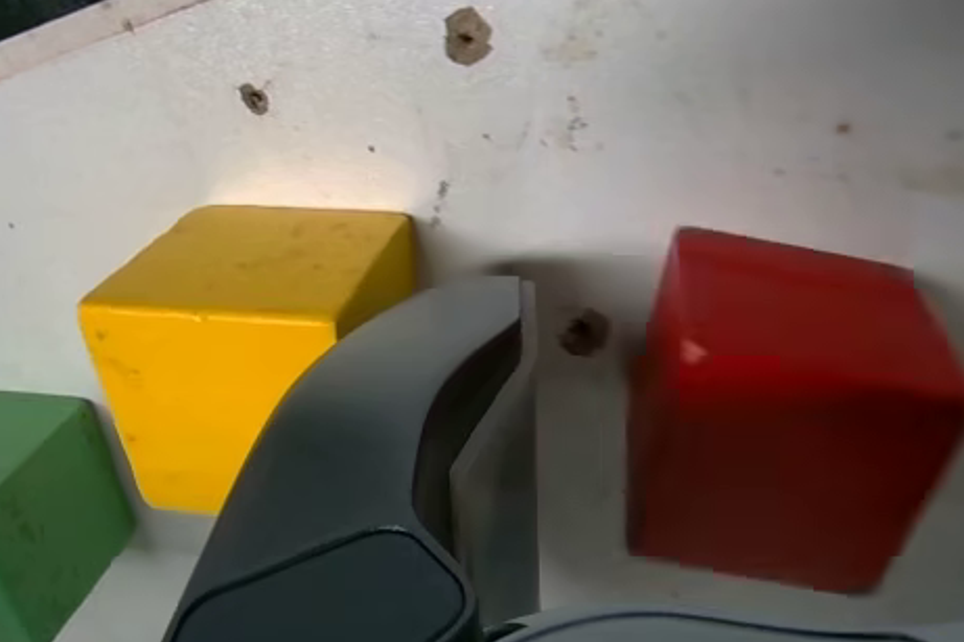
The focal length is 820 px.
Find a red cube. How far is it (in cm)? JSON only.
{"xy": [801, 404], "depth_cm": 11.3}
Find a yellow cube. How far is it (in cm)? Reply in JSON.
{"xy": [241, 295], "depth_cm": 12.6}
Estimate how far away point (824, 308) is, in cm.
12.4
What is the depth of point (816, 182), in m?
0.135
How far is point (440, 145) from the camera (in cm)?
14.1
